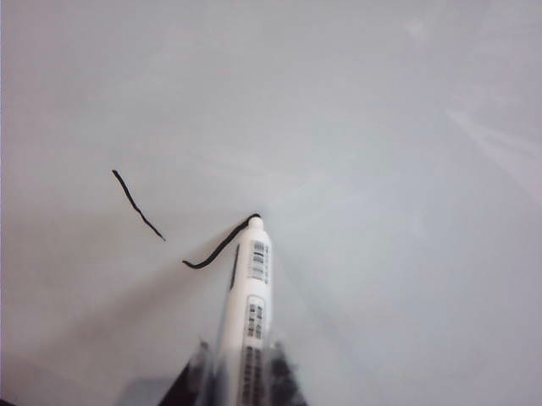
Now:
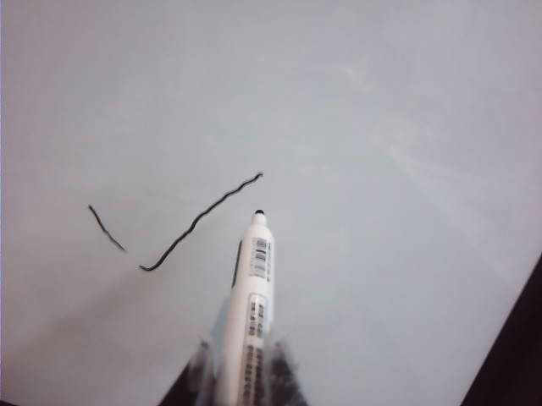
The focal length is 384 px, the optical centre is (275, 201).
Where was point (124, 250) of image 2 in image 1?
[162, 239]
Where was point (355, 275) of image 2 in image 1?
[521, 297]
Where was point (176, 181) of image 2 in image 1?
[241, 137]
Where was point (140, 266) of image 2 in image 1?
[184, 262]
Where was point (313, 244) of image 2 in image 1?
[457, 246]
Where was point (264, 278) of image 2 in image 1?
moved
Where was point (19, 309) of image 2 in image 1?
[28, 303]
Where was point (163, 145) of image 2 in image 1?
[224, 80]
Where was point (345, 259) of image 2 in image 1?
[508, 271]
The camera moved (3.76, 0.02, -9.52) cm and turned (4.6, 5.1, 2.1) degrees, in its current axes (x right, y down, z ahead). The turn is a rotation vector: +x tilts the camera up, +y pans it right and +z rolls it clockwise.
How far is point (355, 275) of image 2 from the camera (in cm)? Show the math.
Same point in image 1: (521, 297)
Lens distortion: small
Without the rotation = (521, 297) rotated by (-4.6, -5.1, -2.1) degrees = (484, 316)
Shift in x = 484 − 355 = 129 px
Pixels from centre = 484 − 275 = 209 px
Depth = (focal length × move right − pixels from centre × move ahead) / shift = (384 × 3.76 − 209 × (-9.52)) / 129 = (1443.84 − (-1989.68)) / 129 = 3433.52 / 129 = 26.6 cm
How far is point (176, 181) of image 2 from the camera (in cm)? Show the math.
Same point in image 1: (241, 137)
Lens distortion: small
Without the rotation = (241, 137) rotated by (-4.6, -5.1, -2.1) degrees = (205, 170)
Shift in x = 205 − 176 = 29 px
Pixels from centre = 205 − 275 = -70 px
Depth = (focal length × move right − pixels from centre × move ahead) / shift = (384 × 3.76 − (-70) × (-9.52)) / 29 = (1443.84 − 666.4) / 29 = 777.44 / 29 = 26.8 cm
